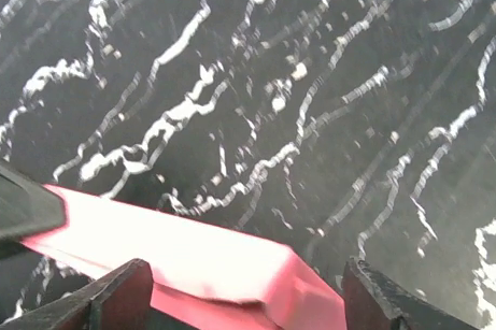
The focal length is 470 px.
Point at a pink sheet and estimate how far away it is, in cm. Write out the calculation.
Location: (238, 287)
Opposite edges: (175, 317), (217, 226)
Size in the image = sqrt((217 - 175)**2 + (317 - 226)**2) = 100 px
True size ~ 3.3 cm
Distance = focal length * true size / size in the image = 470 * 3.3 / 100 = 15.5 cm
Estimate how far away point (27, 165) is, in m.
0.33
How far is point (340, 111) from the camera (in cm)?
24.3
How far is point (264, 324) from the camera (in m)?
0.14
